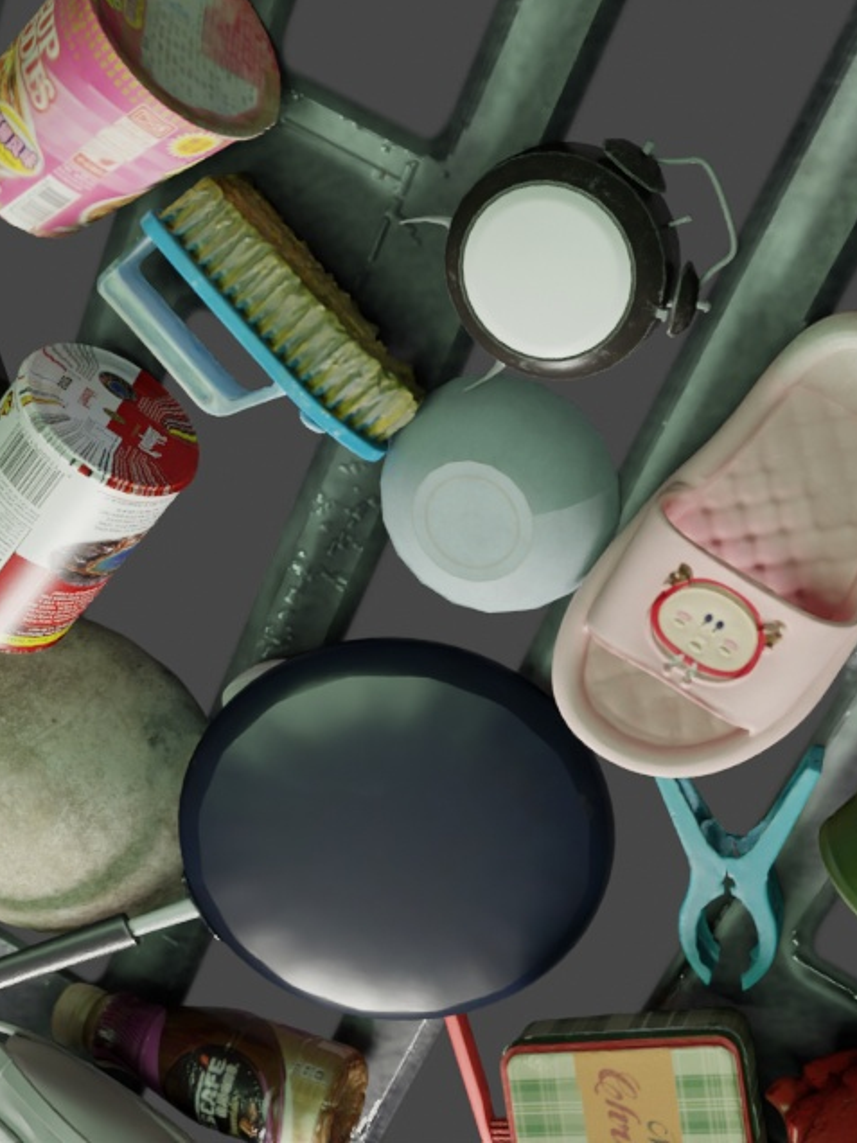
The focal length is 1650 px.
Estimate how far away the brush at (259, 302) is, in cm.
69.0
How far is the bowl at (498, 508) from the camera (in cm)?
69.5
